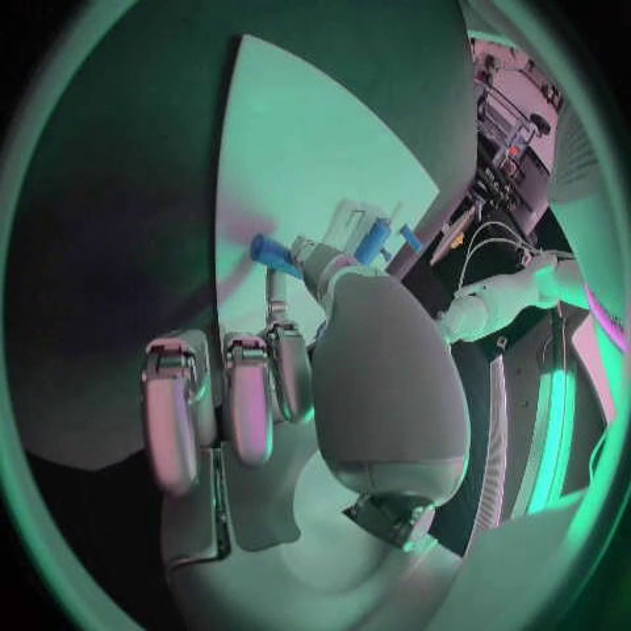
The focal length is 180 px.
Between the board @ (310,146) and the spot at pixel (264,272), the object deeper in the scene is the spot at pixel (264,272).
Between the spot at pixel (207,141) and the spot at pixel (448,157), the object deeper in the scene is the spot at pixel (448,157).
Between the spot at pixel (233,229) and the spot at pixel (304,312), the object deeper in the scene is the spot at pixel (304,312).
